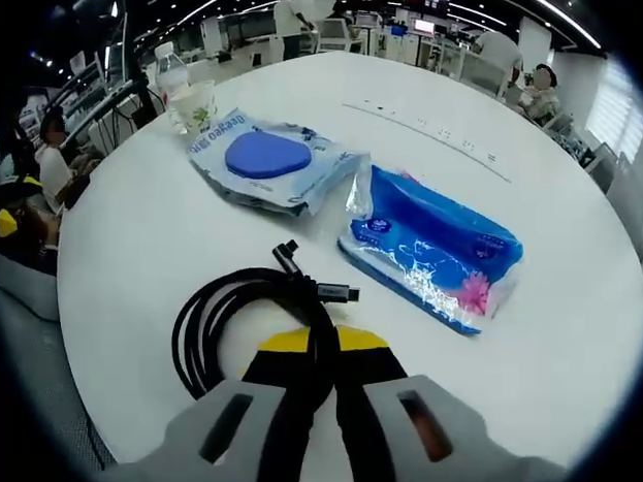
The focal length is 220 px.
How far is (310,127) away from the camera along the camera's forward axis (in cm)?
27.0

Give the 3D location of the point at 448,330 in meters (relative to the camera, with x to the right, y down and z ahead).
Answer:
(0.088, 0.063, 0.124)

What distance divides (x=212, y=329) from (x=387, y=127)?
313 mm

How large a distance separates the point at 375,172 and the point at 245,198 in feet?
0.377

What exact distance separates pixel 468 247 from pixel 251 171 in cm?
20.0

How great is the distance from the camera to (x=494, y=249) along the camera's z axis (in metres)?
0.120

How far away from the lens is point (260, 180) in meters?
0.198

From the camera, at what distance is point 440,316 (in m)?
0.130

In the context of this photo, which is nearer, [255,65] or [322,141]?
[322,141]

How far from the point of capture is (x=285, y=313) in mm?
138

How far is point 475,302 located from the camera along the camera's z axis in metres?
0.128

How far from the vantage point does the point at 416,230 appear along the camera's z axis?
0.499ft

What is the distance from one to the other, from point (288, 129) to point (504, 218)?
28.2 centimetres

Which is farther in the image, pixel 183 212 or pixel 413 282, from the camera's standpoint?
pixel 183 212

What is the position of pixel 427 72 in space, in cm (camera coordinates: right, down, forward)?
(39.0, -61.3, 54.7)

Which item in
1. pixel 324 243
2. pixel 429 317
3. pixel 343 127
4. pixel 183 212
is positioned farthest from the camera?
pixel 343 127

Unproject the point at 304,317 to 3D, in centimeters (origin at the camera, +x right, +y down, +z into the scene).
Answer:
(-1.1, 5.0, 13.6)

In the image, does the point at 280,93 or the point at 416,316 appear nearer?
the point at 416,316

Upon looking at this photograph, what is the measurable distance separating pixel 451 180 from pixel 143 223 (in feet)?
1.156

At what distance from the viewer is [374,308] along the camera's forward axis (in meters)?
0.138

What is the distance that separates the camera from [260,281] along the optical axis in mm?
147

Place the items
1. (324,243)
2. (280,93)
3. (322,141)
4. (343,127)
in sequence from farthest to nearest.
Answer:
(280,93)
(343,127)
(322,141)
(324,243)

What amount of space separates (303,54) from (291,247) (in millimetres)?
3795
